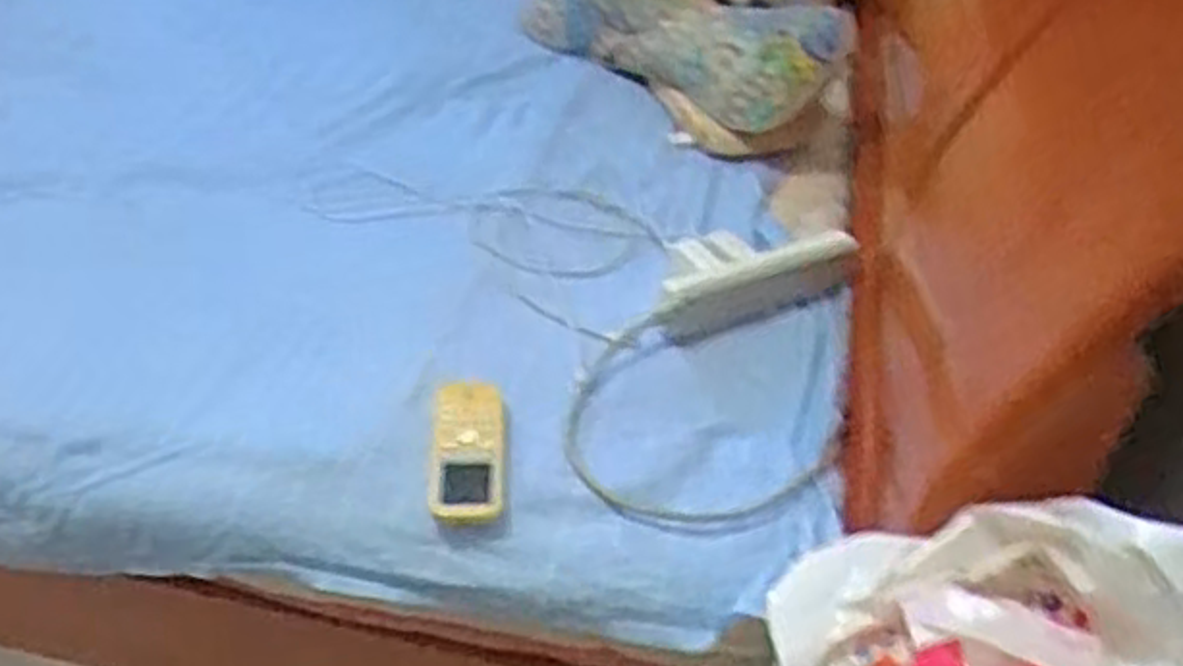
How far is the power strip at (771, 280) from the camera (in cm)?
108.9
